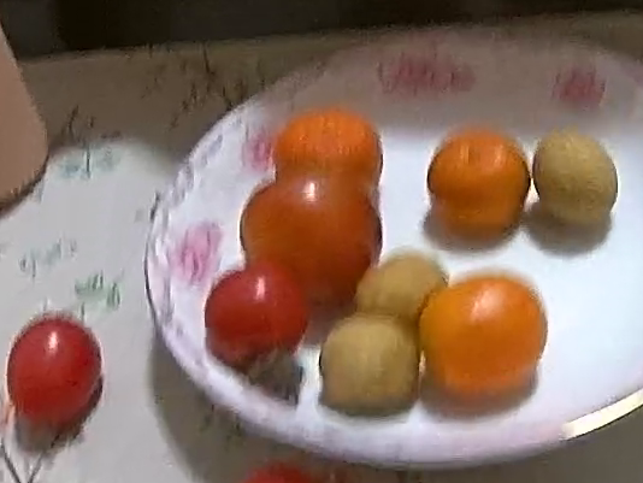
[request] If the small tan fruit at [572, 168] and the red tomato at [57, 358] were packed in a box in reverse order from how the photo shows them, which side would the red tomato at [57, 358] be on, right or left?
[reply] right
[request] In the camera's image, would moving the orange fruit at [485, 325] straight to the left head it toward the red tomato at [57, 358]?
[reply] yes
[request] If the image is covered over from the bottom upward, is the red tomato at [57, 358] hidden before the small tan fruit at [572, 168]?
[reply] yes
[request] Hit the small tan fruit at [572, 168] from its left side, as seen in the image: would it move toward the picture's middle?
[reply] no
